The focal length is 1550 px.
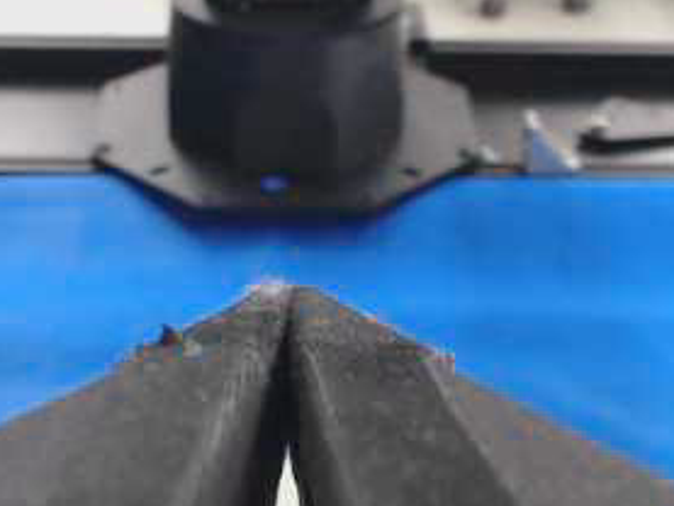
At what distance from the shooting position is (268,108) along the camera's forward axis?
80.8 cm

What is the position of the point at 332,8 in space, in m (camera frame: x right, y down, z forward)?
(-0.003, -0.126, 0.799)

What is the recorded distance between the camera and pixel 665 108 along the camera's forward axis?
3.111 ft

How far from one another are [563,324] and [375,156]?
16.8 cm

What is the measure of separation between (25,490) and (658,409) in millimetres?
610

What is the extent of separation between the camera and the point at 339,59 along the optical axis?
797 mm

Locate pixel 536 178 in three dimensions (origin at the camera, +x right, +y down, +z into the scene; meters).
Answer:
(0.110, -0.041, 0.860)

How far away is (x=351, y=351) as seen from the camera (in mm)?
127

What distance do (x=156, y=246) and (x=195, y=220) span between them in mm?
34

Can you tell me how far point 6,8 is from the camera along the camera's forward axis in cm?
327.7

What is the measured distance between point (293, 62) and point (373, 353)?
0.676 m

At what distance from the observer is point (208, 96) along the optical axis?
82.1 cm

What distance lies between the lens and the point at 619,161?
34.80 inches

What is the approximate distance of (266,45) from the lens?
0.787 meters

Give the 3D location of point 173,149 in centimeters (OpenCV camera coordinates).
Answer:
(-9.0, -5.7, 85.4)

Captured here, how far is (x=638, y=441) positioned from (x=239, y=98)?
285mm

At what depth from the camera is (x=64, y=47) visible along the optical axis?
38.14 inches

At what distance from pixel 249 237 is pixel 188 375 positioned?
68.0cm
